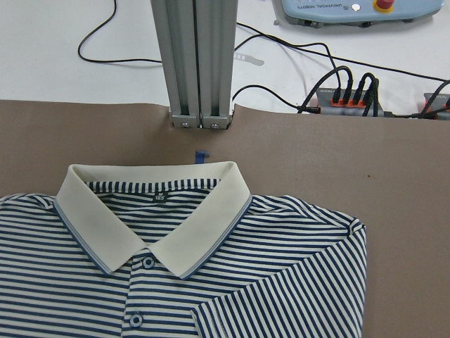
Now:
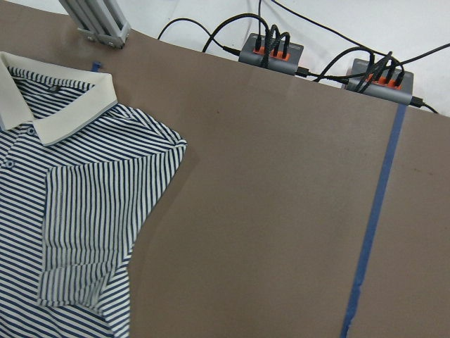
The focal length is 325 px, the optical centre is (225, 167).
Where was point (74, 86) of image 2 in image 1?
[190, 187]
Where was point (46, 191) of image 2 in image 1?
out of view
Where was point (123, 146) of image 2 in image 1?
[283, 248]
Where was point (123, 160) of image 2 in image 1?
[291, 265]
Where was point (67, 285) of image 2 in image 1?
out of view
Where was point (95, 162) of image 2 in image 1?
[258, 279]
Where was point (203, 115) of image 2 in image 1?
[356, 183]
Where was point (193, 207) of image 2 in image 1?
[405, 299]
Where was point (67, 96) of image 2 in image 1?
[183, 202]
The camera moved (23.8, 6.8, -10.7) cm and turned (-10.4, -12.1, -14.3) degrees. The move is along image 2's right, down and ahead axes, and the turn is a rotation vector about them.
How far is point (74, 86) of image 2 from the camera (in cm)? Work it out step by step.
In image 1: (190, 187)
Lens distortion: small
With the camera's turn undone = (190, 187) rotated by (10.4, 12.1, 14.3) degrees = (262, 127)
Disparity in x = 262 - 74 = 188 px
Pixels from centre = 262 - 225 = 37 px
Depth = (focal length · move right - pixels from centre · move ahead) / disparity = (325 · 23.8 - 37 · (-10.7)) / 188 = (7735 - (-395.9)) / 188 = 8130.9 / 188 = 43.2 cm
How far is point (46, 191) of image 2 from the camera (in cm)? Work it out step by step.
In image 1: out of view, so can't triangulate
Estimated depth ≈ 40.9 cm
